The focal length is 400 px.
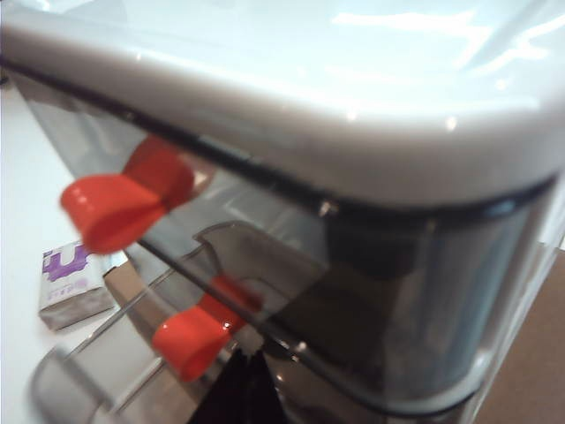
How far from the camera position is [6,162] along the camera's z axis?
0.57 meters

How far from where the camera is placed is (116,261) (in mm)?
385

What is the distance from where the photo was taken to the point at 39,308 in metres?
0.32

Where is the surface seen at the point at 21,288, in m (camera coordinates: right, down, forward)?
(-0.249, 0.073, 0.378)

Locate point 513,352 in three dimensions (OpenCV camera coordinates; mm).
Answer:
(98, 62, 175)

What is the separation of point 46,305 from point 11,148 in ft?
1.30

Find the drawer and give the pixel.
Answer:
(353, 124)

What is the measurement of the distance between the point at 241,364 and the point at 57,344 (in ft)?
0.98

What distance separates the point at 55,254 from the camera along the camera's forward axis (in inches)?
14.24

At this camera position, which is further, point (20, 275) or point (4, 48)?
point (20, 275)

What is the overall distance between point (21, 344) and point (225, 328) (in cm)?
30.8

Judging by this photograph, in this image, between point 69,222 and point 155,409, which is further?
point 69,222

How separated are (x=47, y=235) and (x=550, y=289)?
0.45 metres

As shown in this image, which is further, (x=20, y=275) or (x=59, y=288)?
(x=20, y=275)

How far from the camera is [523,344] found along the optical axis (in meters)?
0.18

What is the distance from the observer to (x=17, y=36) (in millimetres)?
83

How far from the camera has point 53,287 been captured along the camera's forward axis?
0.33 meters

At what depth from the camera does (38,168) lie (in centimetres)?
54.5
